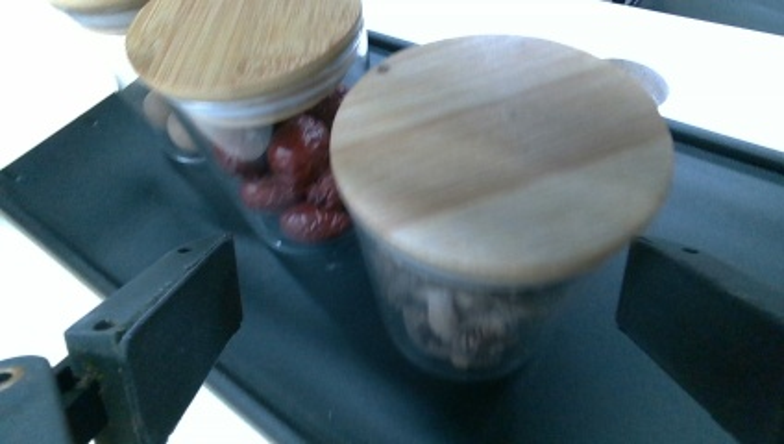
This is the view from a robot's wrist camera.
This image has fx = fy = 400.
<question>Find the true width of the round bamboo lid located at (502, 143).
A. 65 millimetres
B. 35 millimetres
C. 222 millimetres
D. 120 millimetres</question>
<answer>A</answer>
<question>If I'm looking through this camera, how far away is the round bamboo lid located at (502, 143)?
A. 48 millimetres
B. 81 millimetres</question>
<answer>B</answer>
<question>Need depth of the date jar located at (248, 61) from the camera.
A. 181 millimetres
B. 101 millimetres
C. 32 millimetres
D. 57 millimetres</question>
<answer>B</answer>
